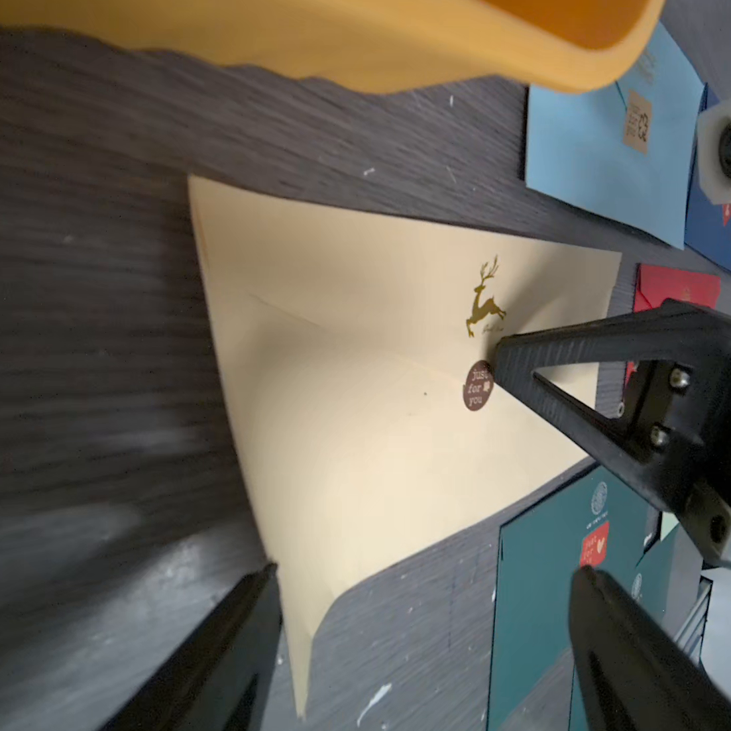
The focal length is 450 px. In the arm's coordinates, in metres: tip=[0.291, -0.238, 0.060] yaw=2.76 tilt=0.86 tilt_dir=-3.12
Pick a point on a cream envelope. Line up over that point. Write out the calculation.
Cream envelope: pixel (375, 413)
Going straight down, the gripper lands at: (303, 525)
Gap right in the image ≈ 0.025 m
Gap up in the image ≈ 0.025 m
Image right, in the arm's axes = (cos(yaw), sin(yaw)) = (cos(2.76), sin(2.76)) = (-0.928, 0.372)
Image up, in the arm's axes = (-sin(yaw), cos(yaw)) = (-0.372, -0.928)
Move = gap right × image right + gap up × image up = 0.025 × (-0.928, 0.372) + 0.025 × (-0.372, -0.928) = (-0.033, -0.014) m
Goal = tip + move = (0.291, -0.238) + (-0.033, -0.014) = (0.258, -0.252) m
Length of the move = √((-0.033)² + (-0.014)²) = 0.036 m
Lined up to begin with (within 0.02 m)? 0.036 ≥ 0.02, so no
